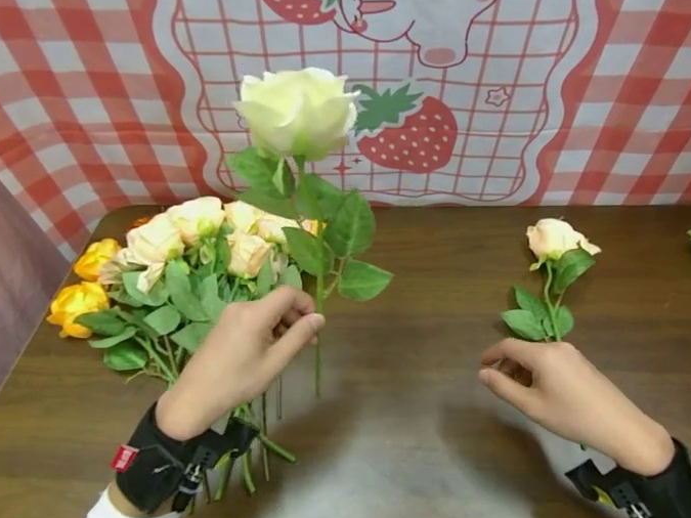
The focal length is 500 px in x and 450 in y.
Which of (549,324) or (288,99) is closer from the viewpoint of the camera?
(288,99)

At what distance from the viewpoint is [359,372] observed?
572mm

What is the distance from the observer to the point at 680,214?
28.17 inches

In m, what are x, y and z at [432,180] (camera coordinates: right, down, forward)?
(0.124, -0.123, 0.695)

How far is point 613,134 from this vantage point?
60.5 centimetres

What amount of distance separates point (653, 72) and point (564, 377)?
0.403 metres

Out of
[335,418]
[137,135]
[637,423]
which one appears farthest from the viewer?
[137,135]

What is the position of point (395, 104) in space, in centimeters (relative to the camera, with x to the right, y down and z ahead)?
(6.2, -20.8, 59.3)

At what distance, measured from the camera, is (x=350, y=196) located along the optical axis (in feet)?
1.161

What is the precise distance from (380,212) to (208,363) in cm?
46.0

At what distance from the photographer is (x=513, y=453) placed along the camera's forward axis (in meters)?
0.497

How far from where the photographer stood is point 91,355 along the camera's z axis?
1.946 ft

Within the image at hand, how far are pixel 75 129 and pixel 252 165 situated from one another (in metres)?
0.426

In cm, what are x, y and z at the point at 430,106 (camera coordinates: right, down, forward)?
(10.3, -20.8, 59.5)

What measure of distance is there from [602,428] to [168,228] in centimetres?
49.1

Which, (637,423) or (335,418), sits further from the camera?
(335,418)

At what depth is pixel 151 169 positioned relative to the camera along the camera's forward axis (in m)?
0.702

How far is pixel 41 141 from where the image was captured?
64.1cm

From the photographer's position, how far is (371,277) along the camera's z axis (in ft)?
1.177

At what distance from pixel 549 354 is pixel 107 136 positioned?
1.947 feet

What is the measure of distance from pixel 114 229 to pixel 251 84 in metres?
0.570

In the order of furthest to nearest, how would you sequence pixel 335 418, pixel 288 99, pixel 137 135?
pixel 137 135 → pixel 335 418 → pixel 288 99

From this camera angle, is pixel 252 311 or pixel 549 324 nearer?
pixel 252 311
